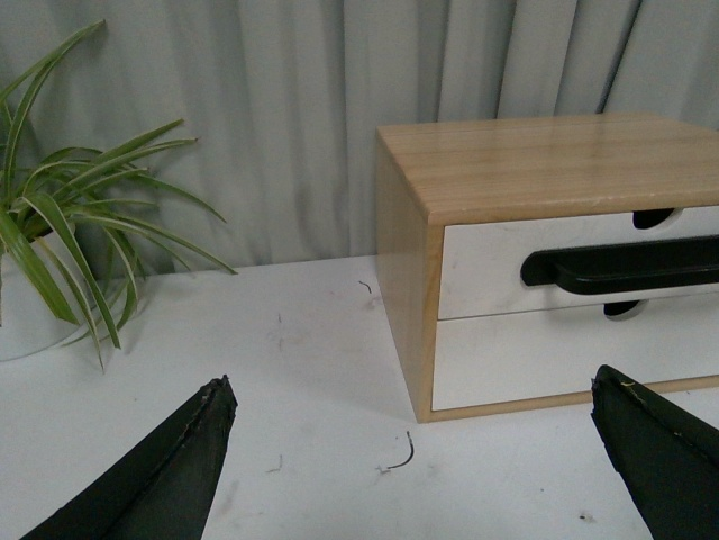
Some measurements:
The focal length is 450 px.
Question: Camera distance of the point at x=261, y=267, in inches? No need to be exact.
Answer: 26 in.

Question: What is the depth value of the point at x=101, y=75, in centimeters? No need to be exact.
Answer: 50 cm.

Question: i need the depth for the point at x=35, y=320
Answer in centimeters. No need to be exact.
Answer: 49 cm.

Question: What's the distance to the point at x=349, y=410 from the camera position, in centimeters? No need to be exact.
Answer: 43 cm.

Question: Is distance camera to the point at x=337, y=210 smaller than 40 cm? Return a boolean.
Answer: False

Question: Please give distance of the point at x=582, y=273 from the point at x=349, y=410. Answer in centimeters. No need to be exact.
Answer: 24 cm.

